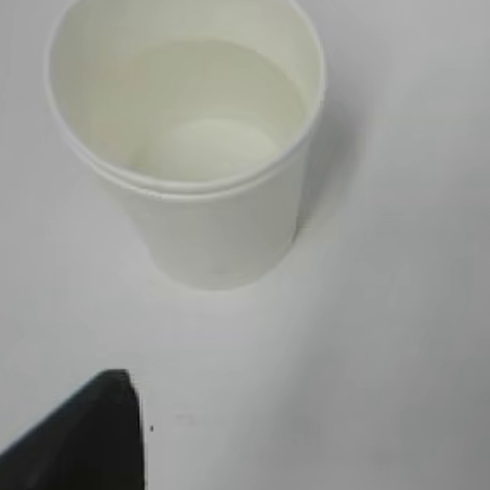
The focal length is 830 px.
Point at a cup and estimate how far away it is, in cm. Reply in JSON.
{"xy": [186, 75], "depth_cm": 27.6}
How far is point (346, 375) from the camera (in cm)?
27.9
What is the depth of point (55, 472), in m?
0.089
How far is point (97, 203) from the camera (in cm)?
30.3
